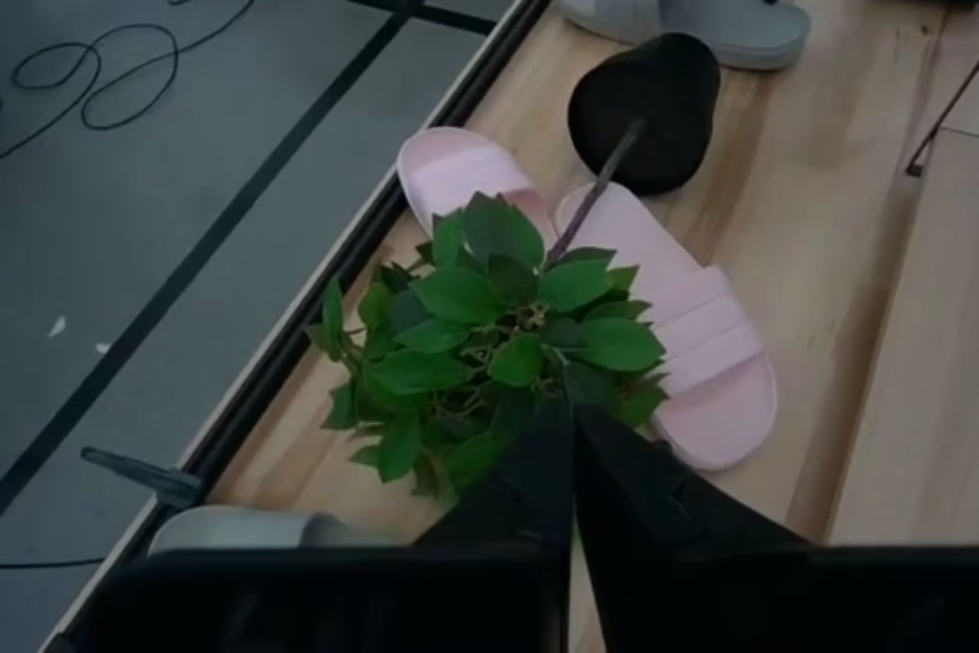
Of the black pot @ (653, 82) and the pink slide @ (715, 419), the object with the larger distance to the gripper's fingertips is the black pot.
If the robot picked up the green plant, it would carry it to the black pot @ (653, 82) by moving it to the right in the frame.
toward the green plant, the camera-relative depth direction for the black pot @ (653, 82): closer
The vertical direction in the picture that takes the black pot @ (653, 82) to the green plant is down.
